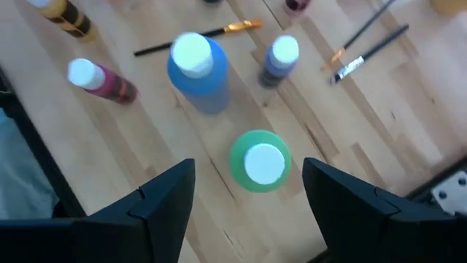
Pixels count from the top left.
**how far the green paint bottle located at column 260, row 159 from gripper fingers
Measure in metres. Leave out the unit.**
0.052

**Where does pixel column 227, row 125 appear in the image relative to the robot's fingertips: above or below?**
above

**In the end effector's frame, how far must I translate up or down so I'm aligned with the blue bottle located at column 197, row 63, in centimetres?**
4.1 up

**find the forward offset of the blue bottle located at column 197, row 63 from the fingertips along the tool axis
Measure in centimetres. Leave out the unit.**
7.4

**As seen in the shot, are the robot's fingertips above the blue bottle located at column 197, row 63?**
no

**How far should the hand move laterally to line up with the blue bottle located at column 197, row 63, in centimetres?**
3.5 to the left

